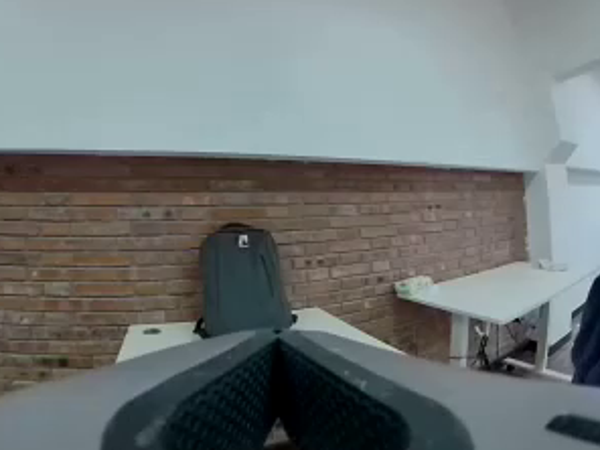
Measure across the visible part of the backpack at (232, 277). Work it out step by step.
True size ≈ 27.3 cm
Opposite edges: (202, 281), (281, 273)
Size in pixels = √((281 - 202)² + (281 - 273)²) = 79 px
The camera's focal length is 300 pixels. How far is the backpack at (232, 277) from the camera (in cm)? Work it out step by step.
Distance from the camera = focal length × true size / size in pixels = 300 × 27.3 / 79 = 103.7 cm
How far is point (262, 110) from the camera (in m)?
1.187
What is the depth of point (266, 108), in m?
1.193
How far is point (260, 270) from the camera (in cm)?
103.6
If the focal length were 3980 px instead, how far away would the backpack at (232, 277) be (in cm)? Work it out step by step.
Distance from the camera = focal length × true size / size in pixels = 3980 × 27.3 / 79 = 1375.4 cm
